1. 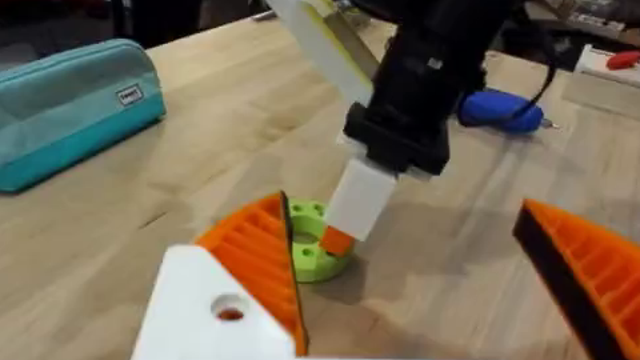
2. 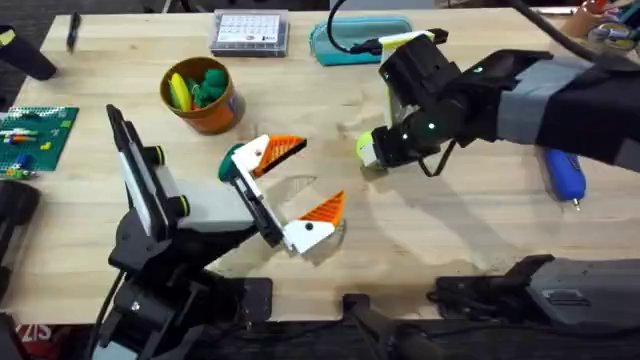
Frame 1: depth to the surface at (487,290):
406 millimeters
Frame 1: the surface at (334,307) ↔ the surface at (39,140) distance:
311 millimeters
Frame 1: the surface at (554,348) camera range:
364 millimeters
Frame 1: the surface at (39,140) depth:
439 millimeters
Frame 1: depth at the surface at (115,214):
425 millimeters
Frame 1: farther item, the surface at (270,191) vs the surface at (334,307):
the surface at (270,191)
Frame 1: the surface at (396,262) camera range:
420 millimeters
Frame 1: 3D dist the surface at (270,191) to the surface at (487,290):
217 millimeters
